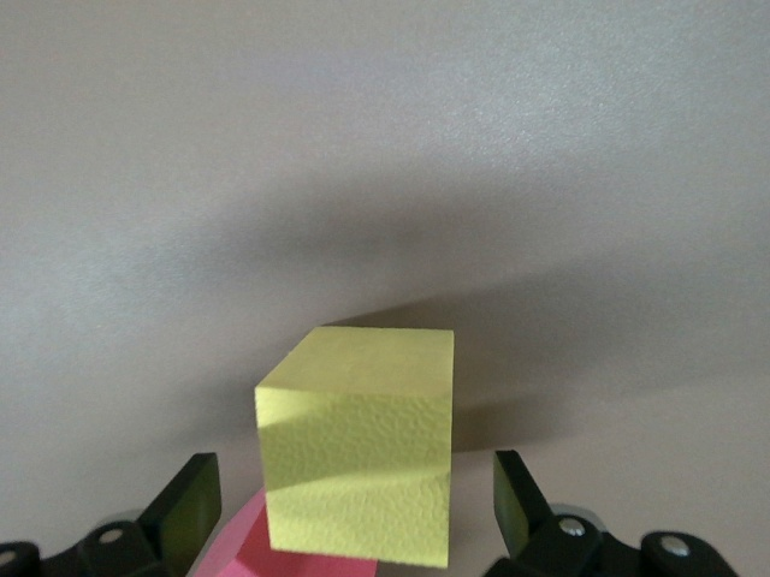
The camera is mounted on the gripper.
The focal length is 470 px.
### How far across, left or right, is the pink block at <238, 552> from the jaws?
It's 1.7in left.

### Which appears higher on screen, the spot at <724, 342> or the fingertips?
In the 2D image, the spot at <724, 342> appears higher than the fingertips.

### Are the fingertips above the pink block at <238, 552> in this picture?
Yes.

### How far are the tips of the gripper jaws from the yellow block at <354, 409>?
1.6in, roughly.

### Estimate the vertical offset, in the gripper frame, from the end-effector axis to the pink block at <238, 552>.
Looks like 1.5in down.

